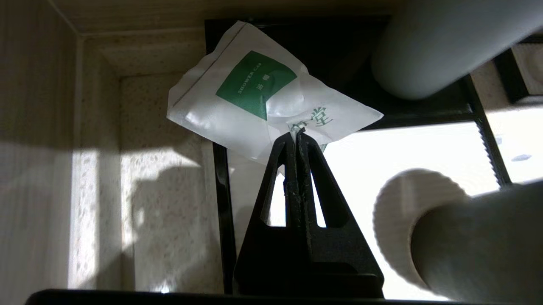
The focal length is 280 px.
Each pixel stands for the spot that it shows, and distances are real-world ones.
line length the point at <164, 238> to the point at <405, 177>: 21 cm
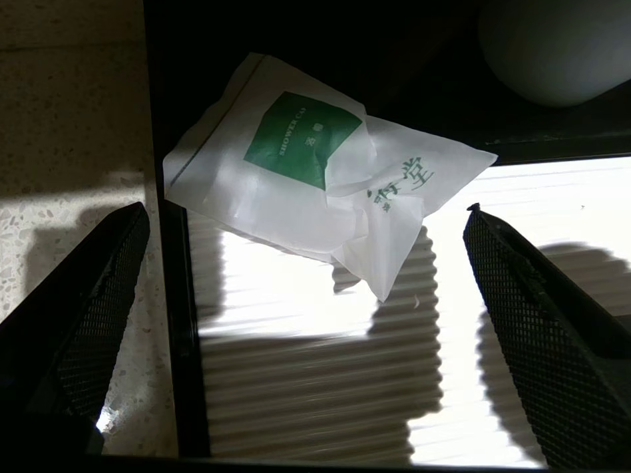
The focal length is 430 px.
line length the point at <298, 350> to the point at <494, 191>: 12 cm
